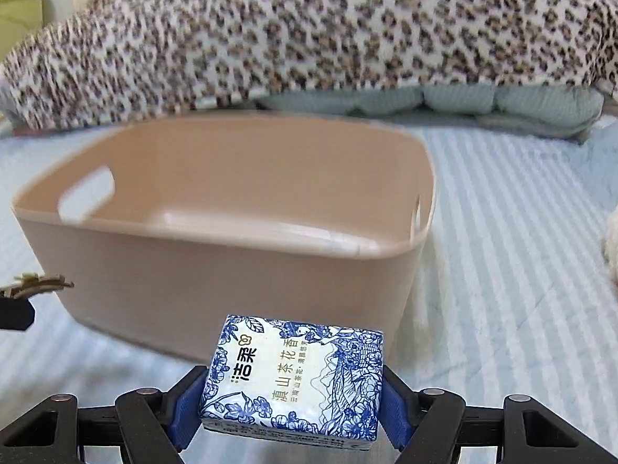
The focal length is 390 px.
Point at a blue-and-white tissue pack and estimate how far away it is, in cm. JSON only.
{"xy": [294, 378], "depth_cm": 12.0}
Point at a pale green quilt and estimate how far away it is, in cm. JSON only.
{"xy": [451, 102], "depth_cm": 61.6}
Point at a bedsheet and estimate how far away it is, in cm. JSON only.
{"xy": [504, 325], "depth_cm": 28.4}
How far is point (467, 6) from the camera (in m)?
0.455
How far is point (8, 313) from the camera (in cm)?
17.0
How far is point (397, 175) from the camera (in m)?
0.314
